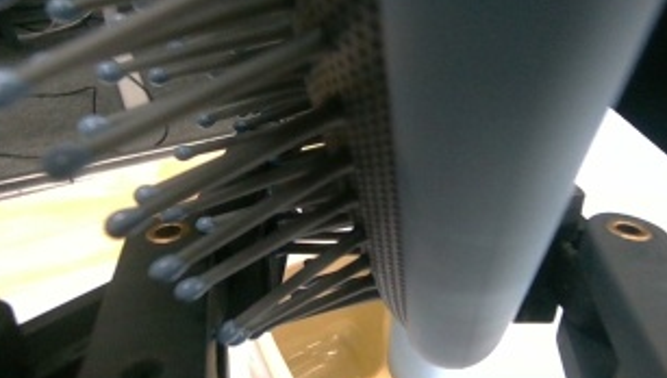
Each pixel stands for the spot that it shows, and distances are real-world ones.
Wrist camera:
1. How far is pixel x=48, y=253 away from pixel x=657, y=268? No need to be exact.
15 in.
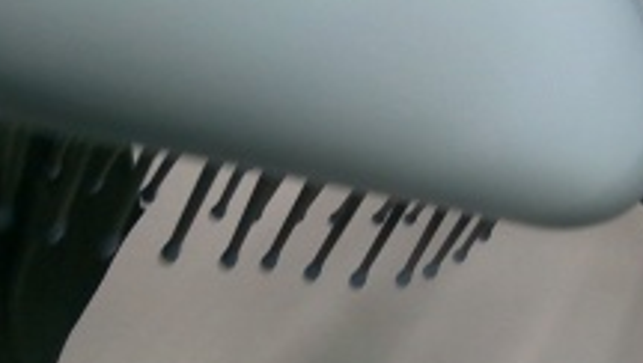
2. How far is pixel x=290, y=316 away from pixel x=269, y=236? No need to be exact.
1 in.
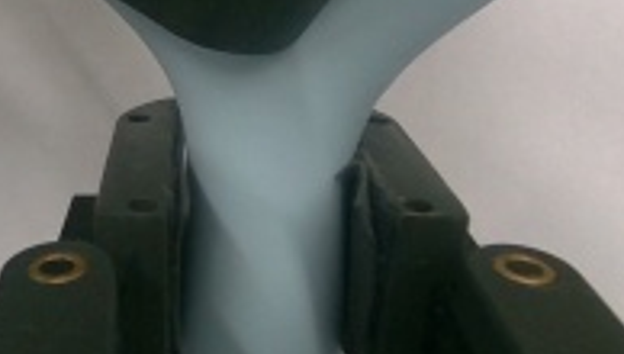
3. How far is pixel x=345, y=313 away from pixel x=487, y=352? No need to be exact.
1 in.
